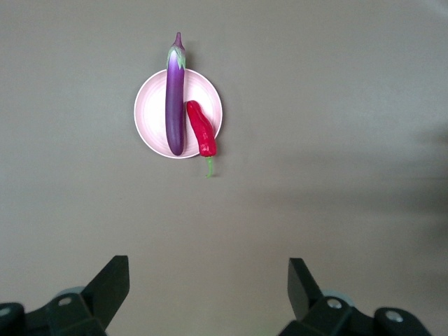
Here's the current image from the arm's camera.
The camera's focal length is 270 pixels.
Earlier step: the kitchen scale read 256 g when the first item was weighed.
fingertips to the red chilli located at <201, 129> under 10 in? Reply YES or NO.
NO
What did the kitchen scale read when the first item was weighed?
The scale read 256 g.
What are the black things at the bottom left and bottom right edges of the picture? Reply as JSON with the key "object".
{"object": "gripper fingers"}
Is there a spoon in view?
No, there isn't.
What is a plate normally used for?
Holding or serving food.
